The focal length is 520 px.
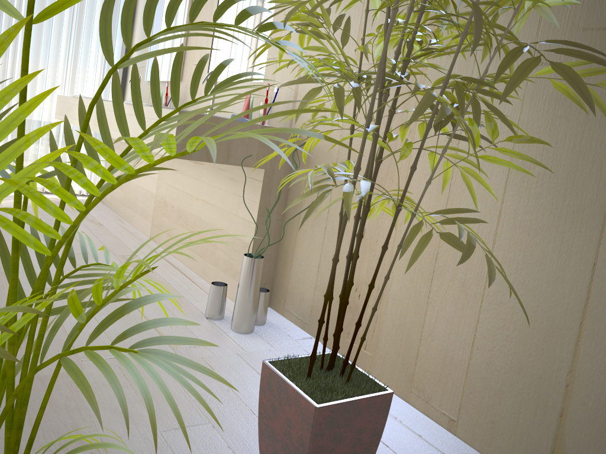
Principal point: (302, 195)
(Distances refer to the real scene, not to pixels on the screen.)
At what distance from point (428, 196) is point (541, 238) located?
0.38 metres

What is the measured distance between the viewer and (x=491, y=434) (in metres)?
1.38

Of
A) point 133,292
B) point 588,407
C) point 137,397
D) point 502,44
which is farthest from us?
point 137,397

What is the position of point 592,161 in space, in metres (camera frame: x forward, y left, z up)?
(1.22, -0.67, 0.08)

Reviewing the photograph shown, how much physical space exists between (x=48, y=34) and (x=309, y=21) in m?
3.37

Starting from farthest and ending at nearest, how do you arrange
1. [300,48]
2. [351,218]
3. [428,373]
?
1. [351,218]
2. [428,373]
3. [300,48]

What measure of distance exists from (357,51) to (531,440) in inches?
53.5

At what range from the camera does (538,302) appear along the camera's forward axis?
1.30 meters

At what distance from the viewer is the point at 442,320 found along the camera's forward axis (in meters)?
1.53

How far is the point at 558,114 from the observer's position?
129 centimetres

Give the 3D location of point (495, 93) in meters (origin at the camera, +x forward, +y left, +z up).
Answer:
(0.95, -0.35, 0.18)

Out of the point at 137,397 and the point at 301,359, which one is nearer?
the point at 301,359

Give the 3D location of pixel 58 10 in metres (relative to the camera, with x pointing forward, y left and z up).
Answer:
(0.60, 0.28, 0.21)

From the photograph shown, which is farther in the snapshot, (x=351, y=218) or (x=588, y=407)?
(x=351, y=218)

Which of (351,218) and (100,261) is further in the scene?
(100,261)

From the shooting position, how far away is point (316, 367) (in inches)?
43.7

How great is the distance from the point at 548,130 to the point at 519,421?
2.41ft

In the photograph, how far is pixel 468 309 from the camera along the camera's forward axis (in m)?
1.46

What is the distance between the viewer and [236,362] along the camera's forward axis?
170 cm

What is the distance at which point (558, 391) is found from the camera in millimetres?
1244

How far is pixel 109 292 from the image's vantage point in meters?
2.15

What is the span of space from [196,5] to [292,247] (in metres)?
1.52

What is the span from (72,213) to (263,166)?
78.9 inches
